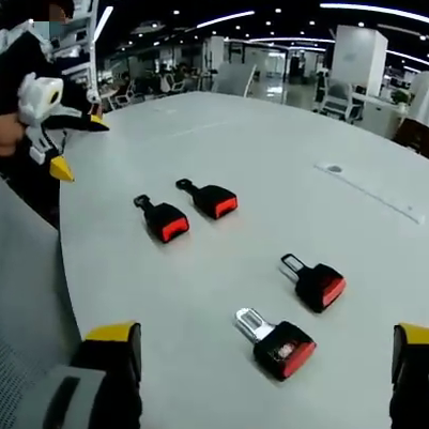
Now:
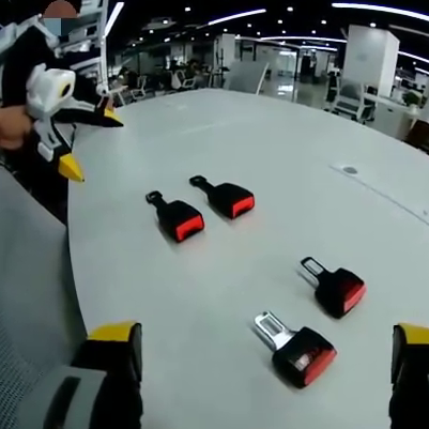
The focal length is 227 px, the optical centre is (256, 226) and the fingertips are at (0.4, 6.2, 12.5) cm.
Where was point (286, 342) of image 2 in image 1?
[265, 336]
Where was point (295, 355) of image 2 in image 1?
[274, 348]
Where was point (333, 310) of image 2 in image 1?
[313, 305]
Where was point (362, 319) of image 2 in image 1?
[343, 313]
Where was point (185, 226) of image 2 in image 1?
[171, 227]
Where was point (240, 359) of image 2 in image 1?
[225, 355]
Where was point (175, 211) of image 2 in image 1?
[161, 213]
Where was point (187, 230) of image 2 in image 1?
[173, 231]
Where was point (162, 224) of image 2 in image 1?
[149, 226]
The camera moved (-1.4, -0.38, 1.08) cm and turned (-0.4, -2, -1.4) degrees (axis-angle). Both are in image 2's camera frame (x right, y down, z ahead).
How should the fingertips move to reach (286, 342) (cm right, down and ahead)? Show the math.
Same point in image 1: (265, 336)
Lens distortion: too large to triangulate
Depth by eye ~ 19.3 cm
Right of the camera ~ 2.8 cm
Down from the camera ~ 11.0 cm
Offset = (right, down, depth) - fingertips = (2.8, 11.0, 19.3) - (0.4, 6.2, 12.5) = (2.4, 4.8, 6.8) cm
If I closed now, would that point be between the fingertips? no
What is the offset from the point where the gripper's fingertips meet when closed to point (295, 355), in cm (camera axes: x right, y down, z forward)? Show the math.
Same point in image 1: (274, 348)
Lens distortion: too large to triangulate
Depth by eye ~ 17.7 cm
Right of the camera ~ 3.5 cm
Down from the camera ~ 11.5 cm
Offset = (right, down, depth) - fingertips = (3.5, 11.5, 17.7) - (0.4, 6.2, 12.5) = (3.1, 5.3, 5.2) cm
If I closed now, would that point be between the fingertips? no
